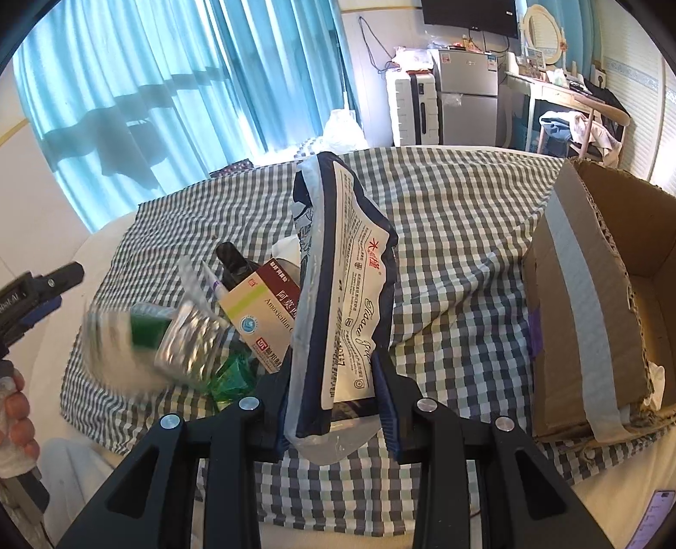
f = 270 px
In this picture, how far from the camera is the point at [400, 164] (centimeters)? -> 41.3 cm or so.
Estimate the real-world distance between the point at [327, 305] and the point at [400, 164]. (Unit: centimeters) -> ~39.2 cm
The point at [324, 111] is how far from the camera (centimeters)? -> Depth: 182.4 cm.
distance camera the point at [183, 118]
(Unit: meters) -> About 1.147 m.
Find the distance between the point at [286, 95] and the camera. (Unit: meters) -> That's 1.726 m.
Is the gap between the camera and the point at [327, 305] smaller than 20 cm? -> Yes.
